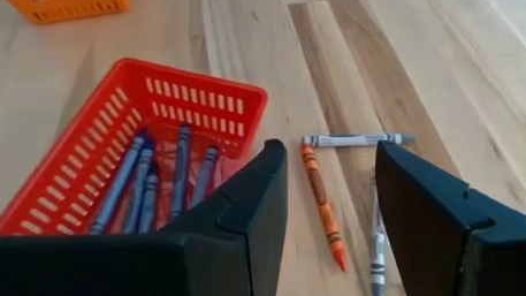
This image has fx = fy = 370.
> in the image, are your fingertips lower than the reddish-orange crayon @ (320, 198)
no
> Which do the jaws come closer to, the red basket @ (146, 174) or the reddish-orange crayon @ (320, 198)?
the reddish-orange crayon
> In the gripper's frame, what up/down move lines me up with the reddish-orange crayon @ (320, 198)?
down 0.107 m
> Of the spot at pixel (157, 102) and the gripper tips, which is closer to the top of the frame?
the spot at pixel (157, 102)
